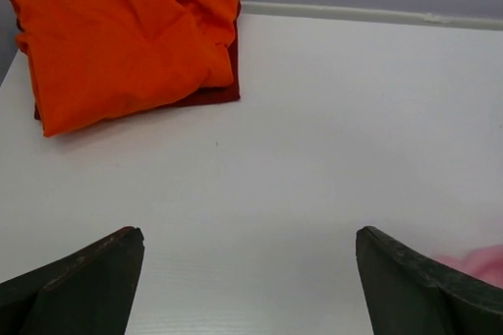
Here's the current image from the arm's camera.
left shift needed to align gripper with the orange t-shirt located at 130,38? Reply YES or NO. YES
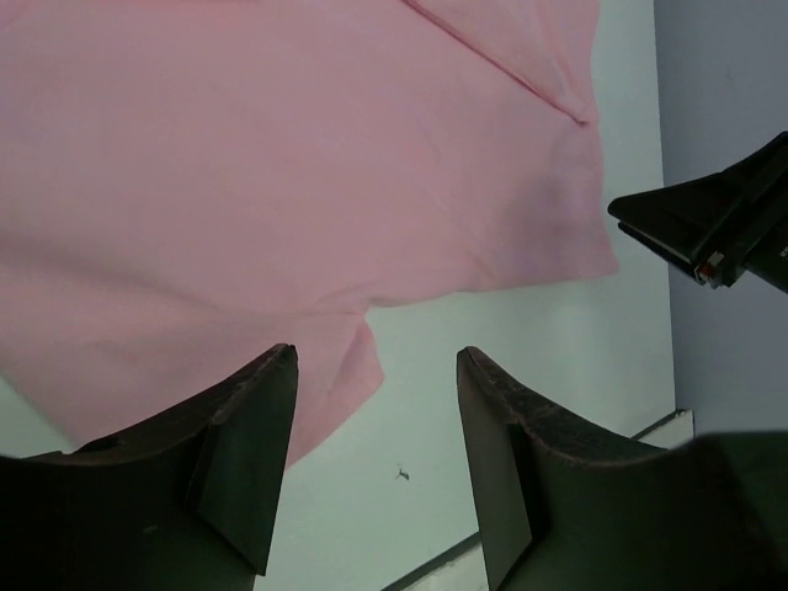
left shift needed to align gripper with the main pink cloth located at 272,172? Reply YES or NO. YES
